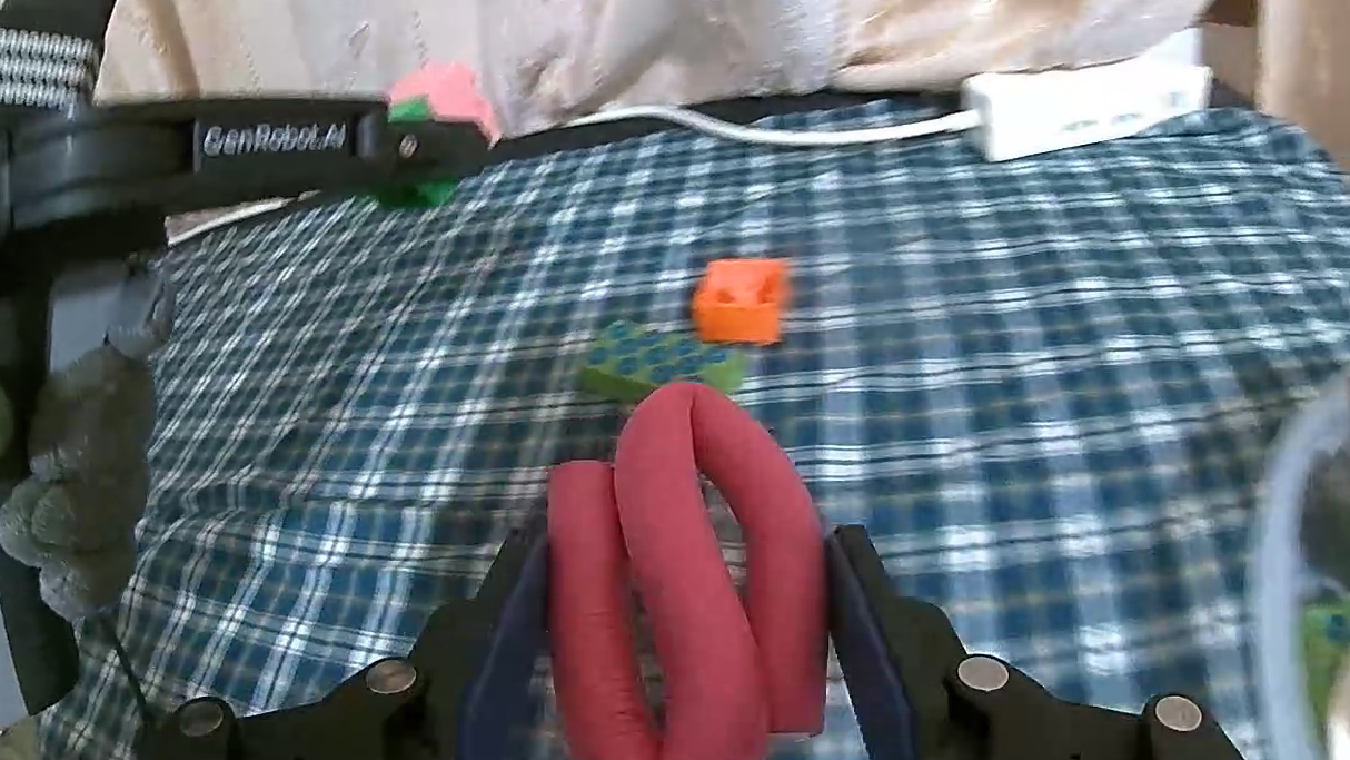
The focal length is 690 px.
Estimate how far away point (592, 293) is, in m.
0.331
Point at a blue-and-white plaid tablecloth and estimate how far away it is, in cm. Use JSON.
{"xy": [1079, 384], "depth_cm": 22.5}
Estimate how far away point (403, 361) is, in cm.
32.3
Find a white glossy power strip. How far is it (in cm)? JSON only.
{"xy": [1090, 106], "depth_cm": 33.8}
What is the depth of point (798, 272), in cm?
31.1
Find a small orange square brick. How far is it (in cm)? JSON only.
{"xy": [742, 300], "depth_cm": 26.9}
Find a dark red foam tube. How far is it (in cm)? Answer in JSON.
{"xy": [678, 606], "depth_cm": 10.0}
